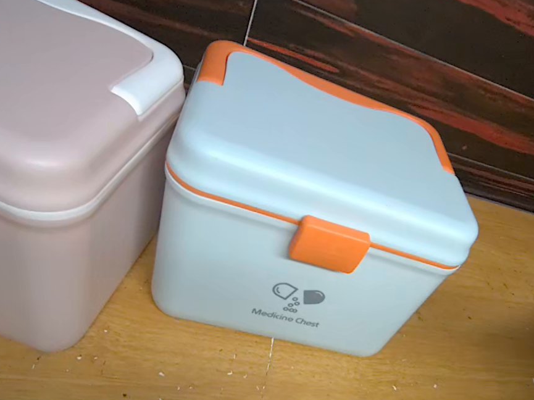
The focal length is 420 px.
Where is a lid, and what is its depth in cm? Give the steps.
Location: (285, 145)
Edges: (181, 116), (475, 237)
Size in pixels = √((475 - 181)² + (237 - 116)²) = 318 px
Real size ≈ 20.2 cm
Depth = focal length · real size / size in pixels = 420 · 20.2 / 318 = 26.7 cm
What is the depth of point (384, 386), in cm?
37.0
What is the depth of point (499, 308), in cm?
51.1
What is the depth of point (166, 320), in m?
0.329
